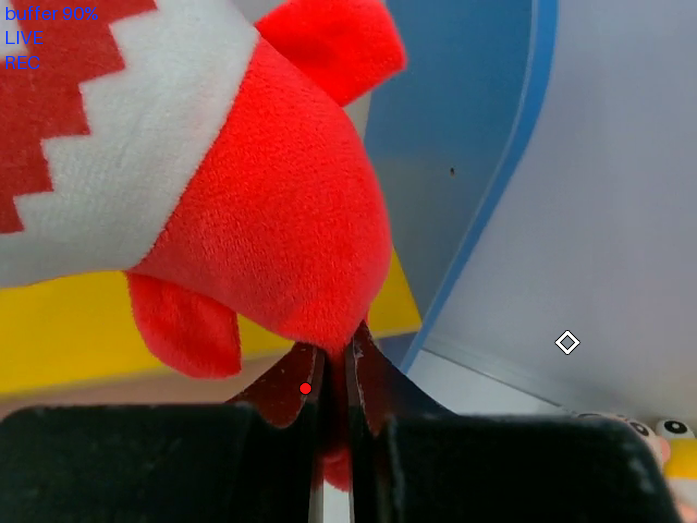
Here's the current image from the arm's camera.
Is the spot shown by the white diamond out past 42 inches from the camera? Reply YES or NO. NO
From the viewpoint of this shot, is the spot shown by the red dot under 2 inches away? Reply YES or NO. NO
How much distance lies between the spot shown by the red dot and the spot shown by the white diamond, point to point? 21.1 inches
